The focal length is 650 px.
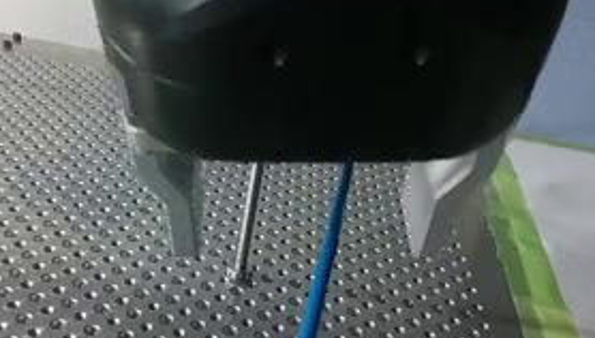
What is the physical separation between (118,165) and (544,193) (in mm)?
413

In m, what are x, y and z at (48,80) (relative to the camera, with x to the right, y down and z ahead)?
(-0.263, -0.094, 0.682)

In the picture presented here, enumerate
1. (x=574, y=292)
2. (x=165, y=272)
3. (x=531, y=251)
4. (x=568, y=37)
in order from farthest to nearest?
(x=568, y=37) > (x=531, y=251) > (x=574, y=292) > (x=165, y=272)

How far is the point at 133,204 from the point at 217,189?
0.075 meters

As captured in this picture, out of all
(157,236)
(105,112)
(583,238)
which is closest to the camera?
(157,236)

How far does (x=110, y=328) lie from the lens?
0.373 m

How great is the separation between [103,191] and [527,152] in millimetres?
483

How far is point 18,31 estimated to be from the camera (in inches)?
49.07

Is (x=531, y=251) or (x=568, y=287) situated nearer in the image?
(x=568, y=287)

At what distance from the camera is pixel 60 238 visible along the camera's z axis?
44.2cm

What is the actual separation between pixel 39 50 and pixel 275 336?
0.519 m

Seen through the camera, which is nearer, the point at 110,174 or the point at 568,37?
the point at 110,174

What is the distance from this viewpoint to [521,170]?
70.3 centimetres

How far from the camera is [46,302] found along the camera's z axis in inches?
15.05

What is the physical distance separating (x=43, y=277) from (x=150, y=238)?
83mm

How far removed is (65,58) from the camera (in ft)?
2.445

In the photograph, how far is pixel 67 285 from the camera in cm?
39.9

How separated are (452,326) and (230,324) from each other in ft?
0.498

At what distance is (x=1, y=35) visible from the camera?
2.535 feet

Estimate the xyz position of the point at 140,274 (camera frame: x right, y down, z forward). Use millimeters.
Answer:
(-105, 70, 424)

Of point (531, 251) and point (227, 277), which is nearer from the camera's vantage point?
point (227, 277)

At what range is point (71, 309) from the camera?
1.252ft

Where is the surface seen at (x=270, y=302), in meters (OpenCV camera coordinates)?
(-0.018, 0.088, 0.424)
